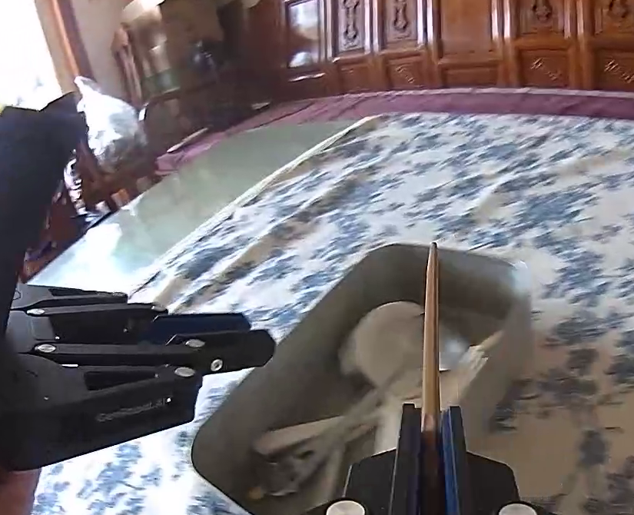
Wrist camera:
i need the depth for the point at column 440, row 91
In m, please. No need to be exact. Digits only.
1.35
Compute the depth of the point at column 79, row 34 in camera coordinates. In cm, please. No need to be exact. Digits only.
189
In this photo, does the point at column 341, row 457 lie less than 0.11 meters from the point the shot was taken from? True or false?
False
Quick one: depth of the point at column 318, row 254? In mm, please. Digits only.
473
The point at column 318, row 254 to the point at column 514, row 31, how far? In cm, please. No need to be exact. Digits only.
111
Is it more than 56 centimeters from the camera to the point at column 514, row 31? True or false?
True
